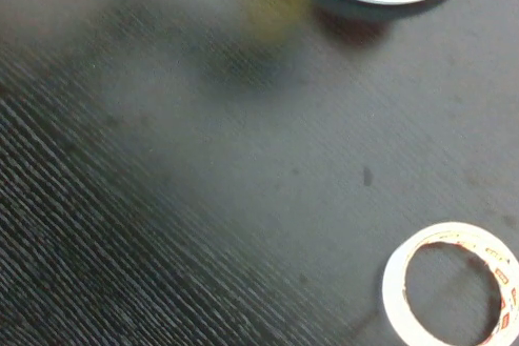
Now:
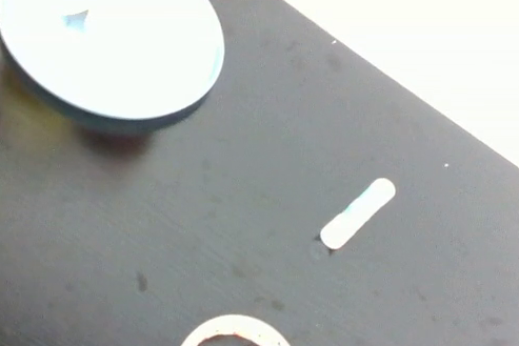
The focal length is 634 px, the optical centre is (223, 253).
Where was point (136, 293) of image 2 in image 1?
[360, 187]
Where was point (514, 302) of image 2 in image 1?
out of view
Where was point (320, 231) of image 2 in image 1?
out of view
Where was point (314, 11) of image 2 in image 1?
out of view
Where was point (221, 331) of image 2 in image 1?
[444, 239]
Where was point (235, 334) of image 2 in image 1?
[458, 244]
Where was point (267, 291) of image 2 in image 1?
[501, 205]
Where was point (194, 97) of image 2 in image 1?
out of view
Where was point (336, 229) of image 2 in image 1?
out of view
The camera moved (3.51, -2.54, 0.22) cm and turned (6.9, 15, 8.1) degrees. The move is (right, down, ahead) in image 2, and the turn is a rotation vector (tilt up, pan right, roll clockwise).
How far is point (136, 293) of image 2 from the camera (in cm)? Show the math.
In image 1: (360, 187)
Lens distortion: small
Without the rotation = (360, 187) rotated by (-6.9, -15, -8.1) degrees = (187, 258)
Disparity in x = 187 − 136 = 51 px
Pixels from centre = 187 − 223 = -36 px
Depth = (focal length × move right − pixels from centre × move ahead) / disparity = (634 × 3.51 − (-36) × 0.22) / 51 = (2225.34 − (-7.92)) / 51 = 2233.26 / 51 = 43.8 cm
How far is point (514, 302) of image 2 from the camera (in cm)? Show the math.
In image 1: out of view, so can't triangulate
Depth by eye ≈ 56.7 cm
